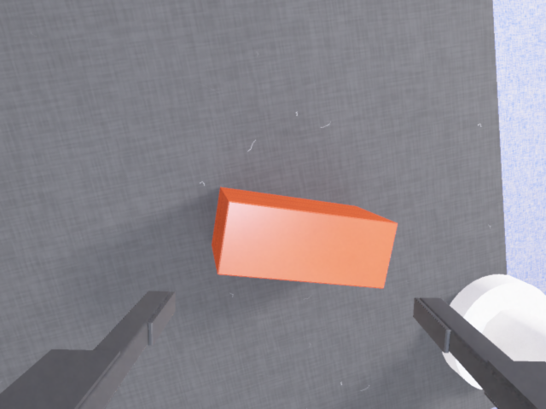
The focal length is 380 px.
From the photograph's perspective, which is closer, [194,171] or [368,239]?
[368,239]

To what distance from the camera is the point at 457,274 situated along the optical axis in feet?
0.95

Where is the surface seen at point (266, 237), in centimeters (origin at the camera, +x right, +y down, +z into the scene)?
(-0.3, 1.7, 19.4)

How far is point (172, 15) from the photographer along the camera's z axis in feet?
0.71

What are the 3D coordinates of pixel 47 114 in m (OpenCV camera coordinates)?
(-0.127, -0.051, 0.212)

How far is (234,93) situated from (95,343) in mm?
181

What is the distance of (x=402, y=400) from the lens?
11.81 inches

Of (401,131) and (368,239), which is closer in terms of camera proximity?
(368,239)

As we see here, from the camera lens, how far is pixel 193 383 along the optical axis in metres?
0.26

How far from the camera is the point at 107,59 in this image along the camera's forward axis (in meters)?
0.21

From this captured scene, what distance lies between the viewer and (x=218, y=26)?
22.3 cm

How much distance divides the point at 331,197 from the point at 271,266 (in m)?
0.08

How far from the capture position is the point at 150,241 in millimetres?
236

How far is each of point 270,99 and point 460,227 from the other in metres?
0.17

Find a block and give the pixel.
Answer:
(300, 239)

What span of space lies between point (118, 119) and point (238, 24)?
91mm

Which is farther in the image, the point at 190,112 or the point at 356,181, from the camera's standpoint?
the point at 356,181

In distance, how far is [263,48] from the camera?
0.23m
